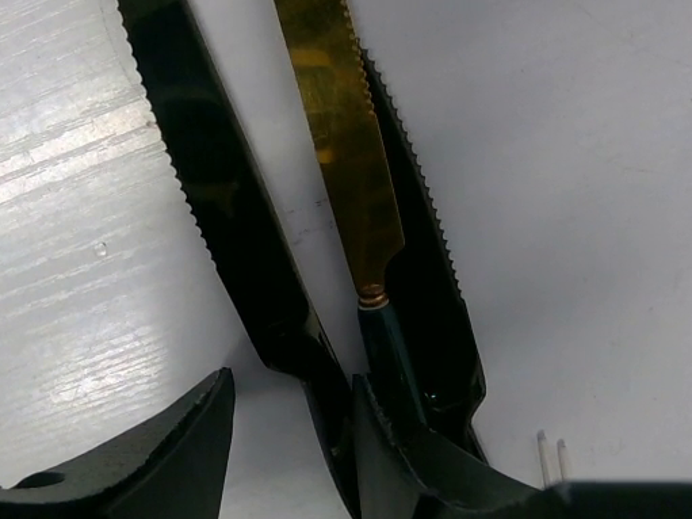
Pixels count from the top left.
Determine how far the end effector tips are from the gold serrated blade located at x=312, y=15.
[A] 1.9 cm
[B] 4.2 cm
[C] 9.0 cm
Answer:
C
